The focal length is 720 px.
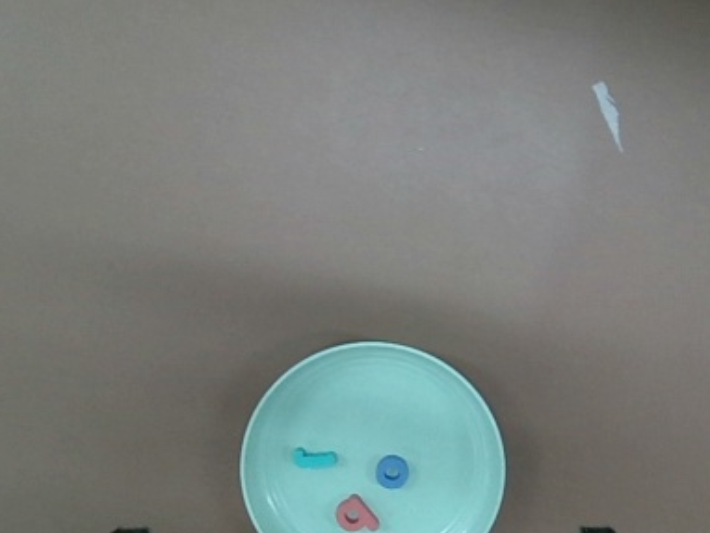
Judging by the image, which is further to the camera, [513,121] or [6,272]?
[6,272]

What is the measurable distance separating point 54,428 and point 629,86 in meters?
0.51

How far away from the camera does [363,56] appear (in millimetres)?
536

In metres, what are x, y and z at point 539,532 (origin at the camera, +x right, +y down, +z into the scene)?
(0.146, 0.209, 0.554)

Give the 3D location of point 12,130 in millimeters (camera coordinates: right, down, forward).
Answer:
(-257, -102, 562)

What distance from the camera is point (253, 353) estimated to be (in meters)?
0.56

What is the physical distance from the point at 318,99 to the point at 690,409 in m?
0.37

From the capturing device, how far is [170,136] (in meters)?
0.55

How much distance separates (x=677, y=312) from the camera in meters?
0.53

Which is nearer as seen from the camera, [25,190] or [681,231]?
[681,231]

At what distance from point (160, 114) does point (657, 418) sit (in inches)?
17.49

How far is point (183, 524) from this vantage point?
577 mm

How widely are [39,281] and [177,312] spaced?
0.355ft

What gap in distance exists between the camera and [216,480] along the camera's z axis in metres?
0.57

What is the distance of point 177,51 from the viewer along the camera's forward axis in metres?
0.55

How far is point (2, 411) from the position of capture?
0.58 m

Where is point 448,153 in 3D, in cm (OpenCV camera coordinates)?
(7.1, -8.5, 53.6)

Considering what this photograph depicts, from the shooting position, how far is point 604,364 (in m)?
0.54

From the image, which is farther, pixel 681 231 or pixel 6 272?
pixel 6 272

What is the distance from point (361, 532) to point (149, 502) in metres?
0.17

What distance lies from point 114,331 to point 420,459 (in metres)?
0.26
